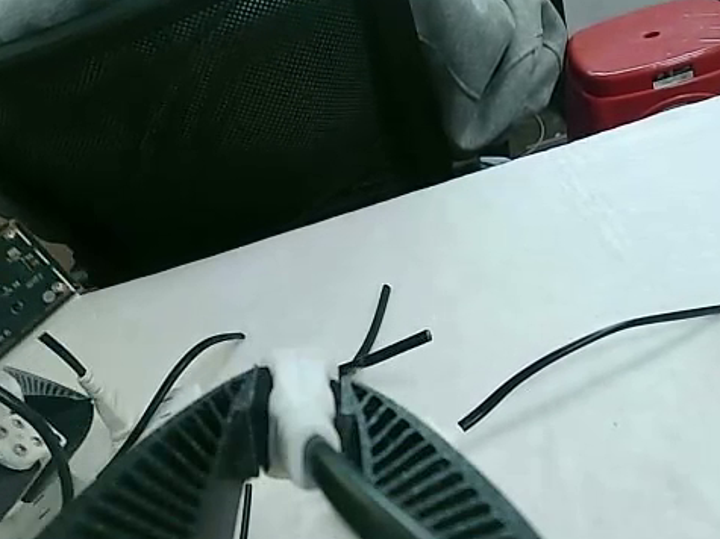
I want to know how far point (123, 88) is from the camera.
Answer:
The camera is 50.8 centimetres from point (123, 88).
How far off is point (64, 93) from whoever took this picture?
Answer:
Its depth is about 50.2 centimetres.
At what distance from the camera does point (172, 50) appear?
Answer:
Somewhere near 49.2 centimetres.
